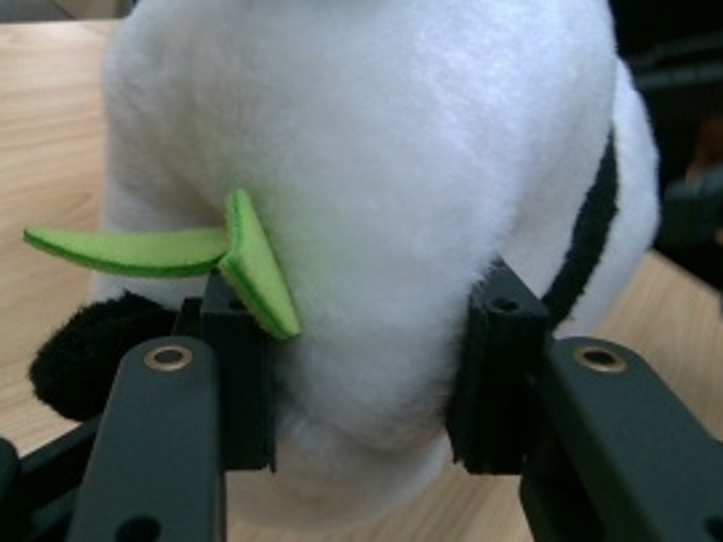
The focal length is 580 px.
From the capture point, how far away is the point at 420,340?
0.085 m

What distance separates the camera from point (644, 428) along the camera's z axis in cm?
6.6

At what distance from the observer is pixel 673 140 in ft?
0.953

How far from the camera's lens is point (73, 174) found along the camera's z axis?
28.8 cm

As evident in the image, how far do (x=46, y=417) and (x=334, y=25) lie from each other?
178 mm

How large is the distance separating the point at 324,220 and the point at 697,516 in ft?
0.169

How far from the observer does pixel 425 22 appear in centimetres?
7.8

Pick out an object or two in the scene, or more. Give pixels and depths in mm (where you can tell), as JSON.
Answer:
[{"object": "green leaf", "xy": [134, 249]}, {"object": "white plush", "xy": [364, 380], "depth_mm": 86}]

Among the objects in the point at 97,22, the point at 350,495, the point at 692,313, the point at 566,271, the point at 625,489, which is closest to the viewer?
the point at 625,489

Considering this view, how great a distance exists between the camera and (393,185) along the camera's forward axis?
0.255 feet

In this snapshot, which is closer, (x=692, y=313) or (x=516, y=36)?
(x=516, y=36)

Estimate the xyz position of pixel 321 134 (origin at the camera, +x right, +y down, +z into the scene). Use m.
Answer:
(-0.006, -0.019, 0.078)

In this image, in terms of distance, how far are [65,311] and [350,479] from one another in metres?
0.176

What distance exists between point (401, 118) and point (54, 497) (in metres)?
0.063

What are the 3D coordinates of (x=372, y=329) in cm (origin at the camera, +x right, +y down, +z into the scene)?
(0.1, 0.8, 8.3)

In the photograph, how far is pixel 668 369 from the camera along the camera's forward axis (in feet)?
1.329

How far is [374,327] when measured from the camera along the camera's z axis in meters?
0.083

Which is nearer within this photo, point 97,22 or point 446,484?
point 446,484
